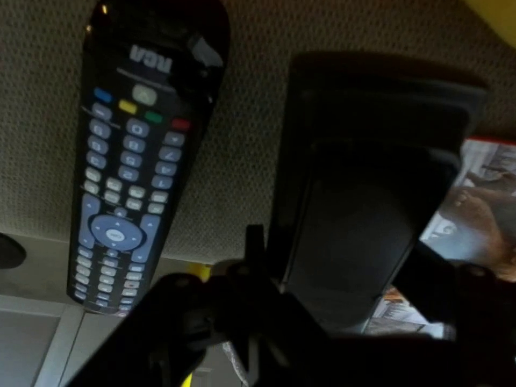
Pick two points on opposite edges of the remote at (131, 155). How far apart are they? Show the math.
Physical span ~ 4.8 cm
Edge pixels: (76, 151), (193, 160)
Apparent span = sqrt((193 - 76)**2 + (160 - 151)**2) = 117 px
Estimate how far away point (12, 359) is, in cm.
159.1
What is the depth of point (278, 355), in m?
0.085
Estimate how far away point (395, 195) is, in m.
0.107
